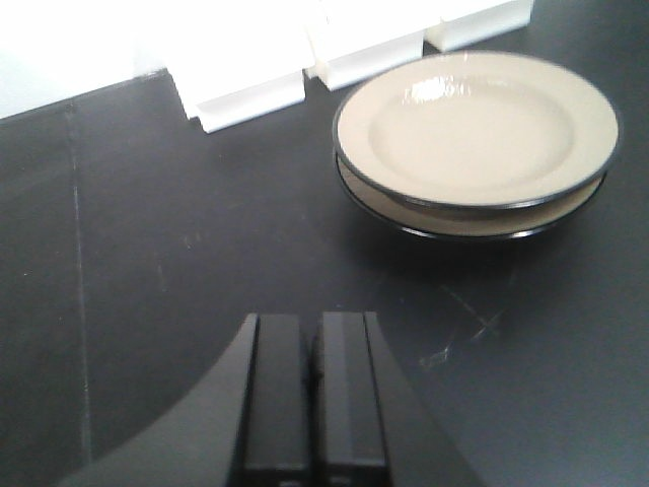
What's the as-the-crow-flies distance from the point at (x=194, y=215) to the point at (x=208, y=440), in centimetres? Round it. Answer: approx 45 centimetres
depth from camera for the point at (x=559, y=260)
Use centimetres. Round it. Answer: It's roughly 39 centimetres from the lens.
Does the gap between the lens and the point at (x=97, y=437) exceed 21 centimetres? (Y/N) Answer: Y
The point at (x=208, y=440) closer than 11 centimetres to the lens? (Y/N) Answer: Y
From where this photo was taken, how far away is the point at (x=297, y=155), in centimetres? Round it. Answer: 55 centimetres.
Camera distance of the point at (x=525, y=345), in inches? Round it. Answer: The depth is 14 inches.
